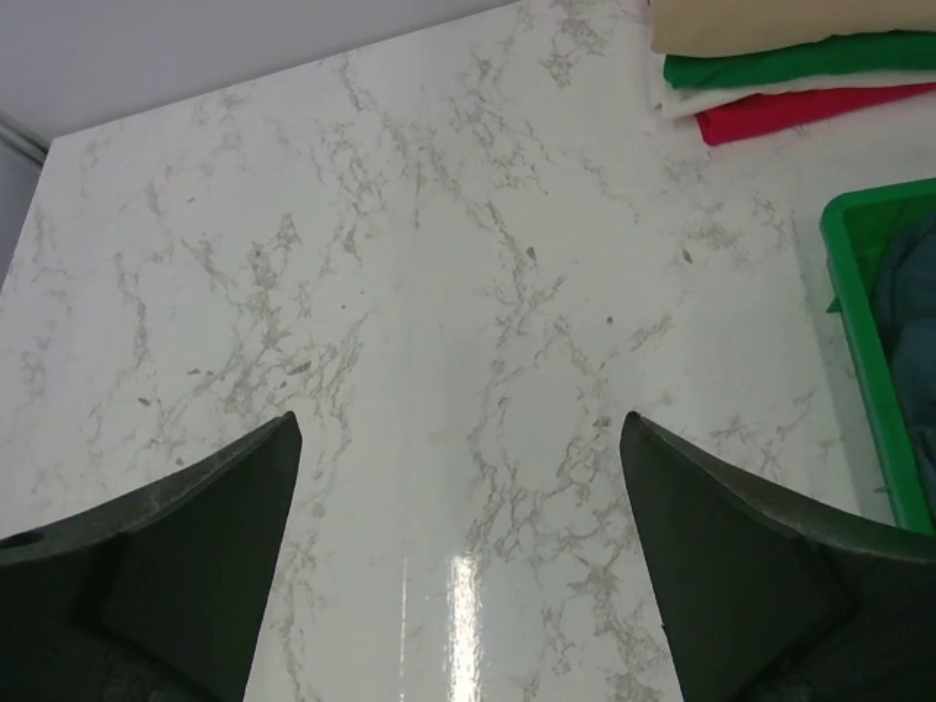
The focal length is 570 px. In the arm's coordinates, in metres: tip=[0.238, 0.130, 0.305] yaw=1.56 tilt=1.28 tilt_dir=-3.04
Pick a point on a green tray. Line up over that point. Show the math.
Green tray: pixel (863, 220)
Spot straight below the gripper: (599, 532)
Error right in the image ≈ 0.197 m
Error up in the image ≈ 0.187 m
Image right, in the arm's axes = (cos(yaw), sin(yaw)) = (cos(1.56), sin(1.56)) = (0.011, 1.000)
Image up, in the arm's axes = (-sin(yaw), cos(yaw)) = (-1.000, 0.011)
Move = error right × image right + error up × image up = 0.197 × (0.011, 1.000) + 0.187 × (-1.000, 0.011) = (-0.185, 0.199) m
Target = tip + move = (0.238, 0.130) + (-0.185, 0.199) = (0.053, 0.329) m
Length of the move = √((-0.185)² + 0.199²) = 0.272 m
Lined up before moving (within 0.02 m)? 0.272 ≥ 0.02, so no
